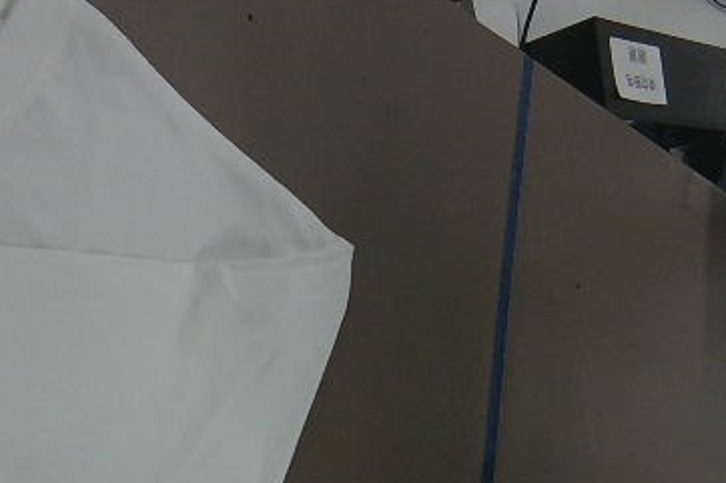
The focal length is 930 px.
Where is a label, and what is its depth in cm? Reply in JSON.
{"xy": [636, 63], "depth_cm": 78.3}
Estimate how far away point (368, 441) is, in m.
0.483
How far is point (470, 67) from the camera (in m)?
0.570
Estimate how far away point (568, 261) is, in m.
0.620
